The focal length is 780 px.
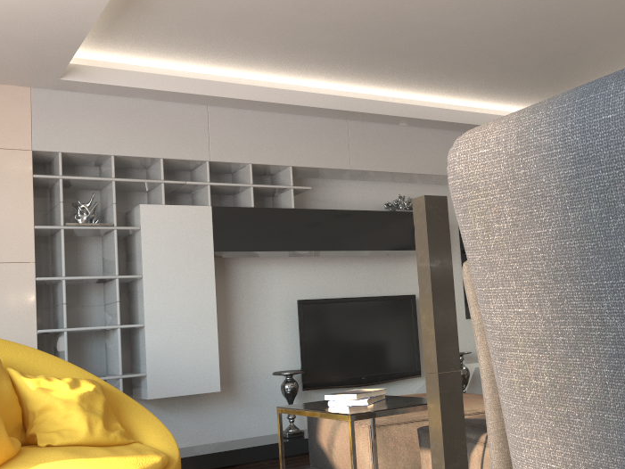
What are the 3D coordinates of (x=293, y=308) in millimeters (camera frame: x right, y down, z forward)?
(-142, 584, 6201)

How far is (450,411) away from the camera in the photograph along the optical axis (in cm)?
248

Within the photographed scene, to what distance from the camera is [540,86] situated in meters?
6.18

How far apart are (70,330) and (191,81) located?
1796 mm

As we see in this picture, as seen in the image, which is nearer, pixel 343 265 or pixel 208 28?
pixel 208 28

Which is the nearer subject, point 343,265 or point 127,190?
point 127,190

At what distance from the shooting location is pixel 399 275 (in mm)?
6695

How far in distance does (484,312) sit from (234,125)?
5.39 metres

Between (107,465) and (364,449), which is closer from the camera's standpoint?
(107,465)

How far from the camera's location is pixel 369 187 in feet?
21.9

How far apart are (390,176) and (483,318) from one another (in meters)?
6.06

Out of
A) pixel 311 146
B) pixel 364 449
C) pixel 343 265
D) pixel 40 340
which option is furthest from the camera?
pixel 343 265

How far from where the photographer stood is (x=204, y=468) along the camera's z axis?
522cm

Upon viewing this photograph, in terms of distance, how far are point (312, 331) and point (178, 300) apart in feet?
3.83

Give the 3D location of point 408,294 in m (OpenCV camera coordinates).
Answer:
(0.83, 0.52, 6.71)

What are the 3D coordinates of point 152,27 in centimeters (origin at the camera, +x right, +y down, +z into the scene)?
(-92, -121, 476)

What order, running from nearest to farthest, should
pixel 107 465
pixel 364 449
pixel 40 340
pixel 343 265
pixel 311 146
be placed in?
pixel 107 465, pixel 364 449, pixel 40 340, pixel 311 146, pixel 343 265

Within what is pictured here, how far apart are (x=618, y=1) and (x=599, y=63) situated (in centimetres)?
117

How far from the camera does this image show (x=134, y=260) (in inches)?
217

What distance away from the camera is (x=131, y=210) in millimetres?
5568

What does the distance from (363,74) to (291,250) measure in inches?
54.5

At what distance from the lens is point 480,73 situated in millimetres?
5795

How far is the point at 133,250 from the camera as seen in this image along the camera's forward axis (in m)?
5.53
